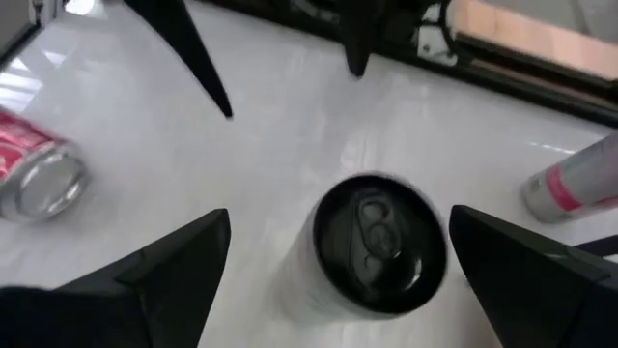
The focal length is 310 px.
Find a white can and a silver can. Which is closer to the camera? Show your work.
White can: pixel (342, 255), depth ≈ 11.4 cm
Silver can: pixel (570, 192), depth ≈ 29.1 cm
Comparison: 11.4 < 29.1
Closer: white can
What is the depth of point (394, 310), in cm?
10.7
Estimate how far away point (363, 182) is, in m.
0.128
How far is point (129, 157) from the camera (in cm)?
28.0
